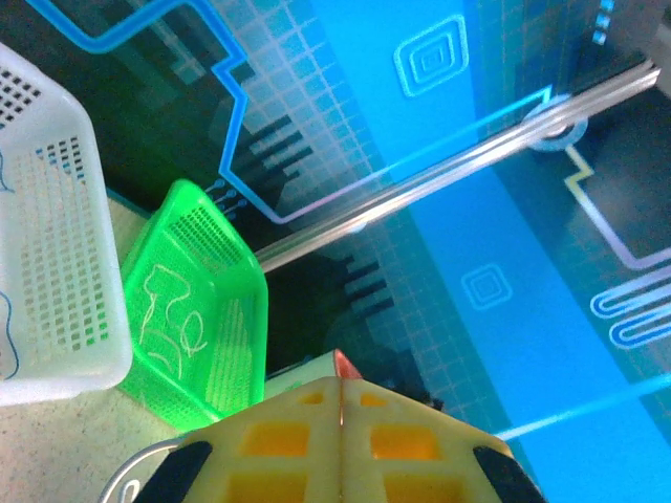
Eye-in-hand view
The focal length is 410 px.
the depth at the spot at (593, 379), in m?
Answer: 0.650
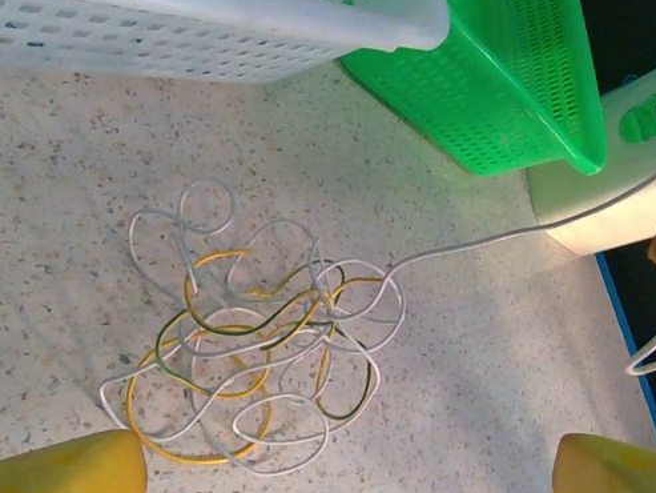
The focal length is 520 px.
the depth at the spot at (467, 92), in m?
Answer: 0.350
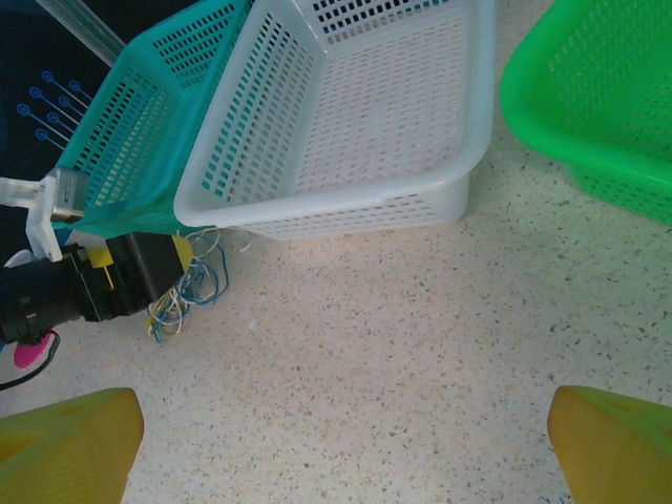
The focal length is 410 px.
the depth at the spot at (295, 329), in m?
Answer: 0.364
